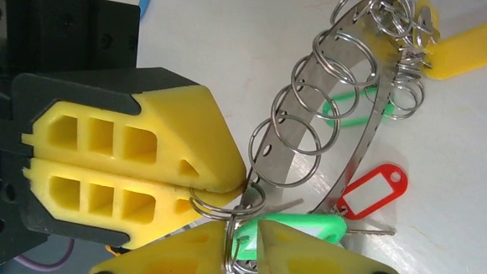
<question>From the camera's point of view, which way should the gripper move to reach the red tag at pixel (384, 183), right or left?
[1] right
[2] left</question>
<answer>1</answer>
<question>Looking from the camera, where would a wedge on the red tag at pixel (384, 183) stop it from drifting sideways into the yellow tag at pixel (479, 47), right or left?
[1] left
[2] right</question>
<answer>2</answer>
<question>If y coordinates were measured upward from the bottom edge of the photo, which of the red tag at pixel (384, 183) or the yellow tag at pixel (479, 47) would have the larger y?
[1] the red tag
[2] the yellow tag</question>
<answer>2</answer>
